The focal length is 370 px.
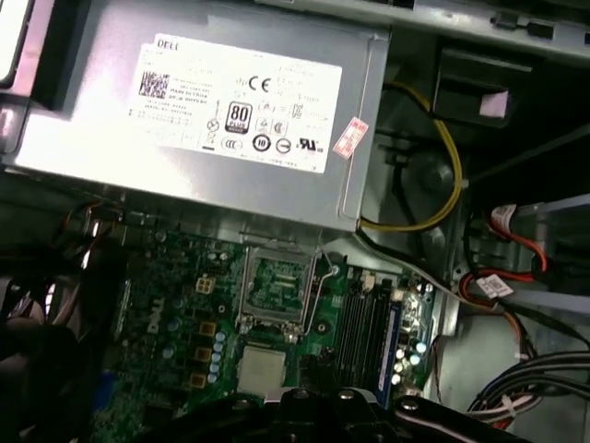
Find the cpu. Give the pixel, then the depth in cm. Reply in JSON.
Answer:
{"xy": [263, 368], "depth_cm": 26.1}

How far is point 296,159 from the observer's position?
0.136 metres

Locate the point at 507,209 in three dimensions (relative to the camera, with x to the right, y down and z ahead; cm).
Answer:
(13.0, -1.1, 22.0)

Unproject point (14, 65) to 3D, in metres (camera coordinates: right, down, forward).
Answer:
(-0.097, -0.056, 0.125)

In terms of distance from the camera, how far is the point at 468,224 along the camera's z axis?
223mm

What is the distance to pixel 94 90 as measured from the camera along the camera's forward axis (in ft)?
0.449

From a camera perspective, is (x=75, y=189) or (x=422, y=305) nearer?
(x=75, y=189)

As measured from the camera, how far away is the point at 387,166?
0.294 metres

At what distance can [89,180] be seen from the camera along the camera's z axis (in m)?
0.135

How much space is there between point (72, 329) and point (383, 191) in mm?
230

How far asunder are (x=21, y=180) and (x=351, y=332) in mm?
217

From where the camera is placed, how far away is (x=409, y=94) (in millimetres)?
205

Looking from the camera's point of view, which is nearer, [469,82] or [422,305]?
[469,82]

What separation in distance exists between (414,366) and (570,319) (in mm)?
102

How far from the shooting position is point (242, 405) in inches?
3.98

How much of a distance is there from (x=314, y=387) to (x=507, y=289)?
0.130m

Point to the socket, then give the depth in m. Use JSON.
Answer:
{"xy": [277, 285], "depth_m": 0.271}

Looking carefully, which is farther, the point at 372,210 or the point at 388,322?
the point at 372,210

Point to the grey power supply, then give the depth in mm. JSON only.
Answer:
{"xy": [185, 111], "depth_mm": 137}

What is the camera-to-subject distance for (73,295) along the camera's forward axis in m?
0.187
